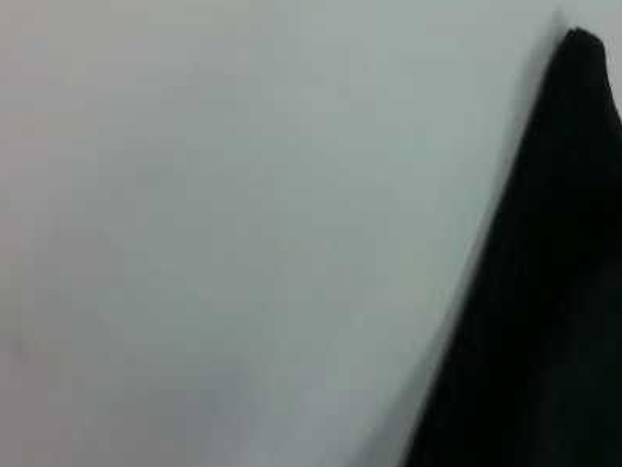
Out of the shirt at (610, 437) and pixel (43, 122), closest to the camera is pixel (43, 122).
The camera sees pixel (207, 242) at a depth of 16.2 cm.
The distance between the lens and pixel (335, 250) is 19.1 cm.
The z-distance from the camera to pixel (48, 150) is 13.8 cm.
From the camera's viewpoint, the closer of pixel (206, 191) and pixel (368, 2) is pixel (206, 191).
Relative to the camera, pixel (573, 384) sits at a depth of 22.6 cm.
